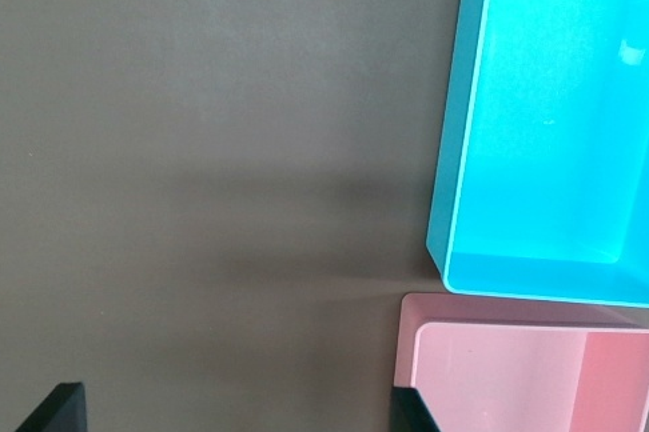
Q: Does pointing the jaws straight at the blue bin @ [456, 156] require an upward or a downward shift in the gripper camera image?
A: up
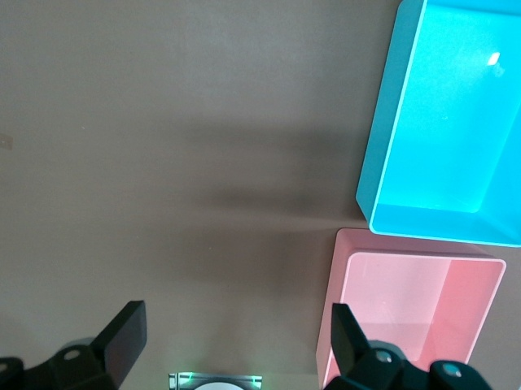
Q: Does pointing the jaws straight at the blue bin @ [383, 146] require an upward or a downward shift in the gripper camera image?
A: up
